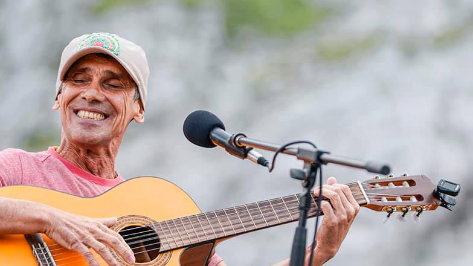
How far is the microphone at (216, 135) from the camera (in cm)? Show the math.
Edge pixels: (183, 132), (268, 161)
True span across the line of sight ~ 17.4 cm
Apparent span = sqrt((268 - 183)**2 + (161 - 132)**2) = 90 px
Focal length ~ 2600 px
Depth = focal length * true span / apparent span = 2600 * 17.4 / 90 = 502.7 cm
